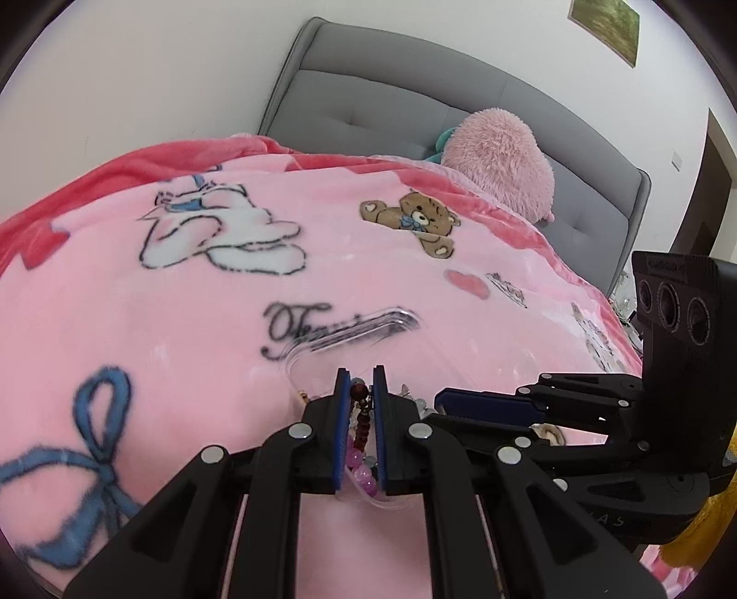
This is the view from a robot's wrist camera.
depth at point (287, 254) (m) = 0.293
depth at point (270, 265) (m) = 0.267
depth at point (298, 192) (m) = 0.441
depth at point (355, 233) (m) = 0.408
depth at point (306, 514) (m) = 0.131
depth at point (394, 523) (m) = 0.141
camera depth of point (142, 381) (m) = 0.140
